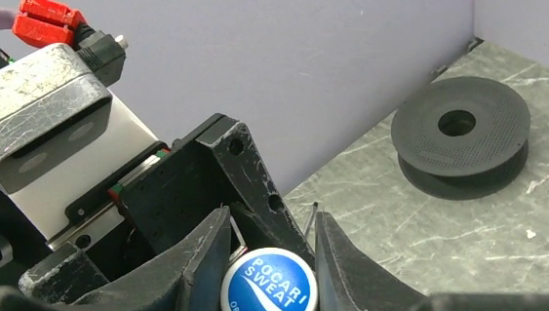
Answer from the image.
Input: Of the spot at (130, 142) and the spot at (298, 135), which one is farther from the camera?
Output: the spot at (298, 135)
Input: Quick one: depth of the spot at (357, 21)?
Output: roughly 68.1cm
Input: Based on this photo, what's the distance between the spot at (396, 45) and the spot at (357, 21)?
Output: roughly 10.7cm
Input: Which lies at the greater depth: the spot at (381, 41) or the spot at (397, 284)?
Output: the spot at (381, 41)
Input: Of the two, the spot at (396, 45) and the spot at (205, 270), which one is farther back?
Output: the spot at (396, 45)
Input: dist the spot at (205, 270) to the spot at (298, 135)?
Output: roughly 64.4cm
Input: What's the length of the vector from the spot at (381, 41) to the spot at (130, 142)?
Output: roughly 63.0cm
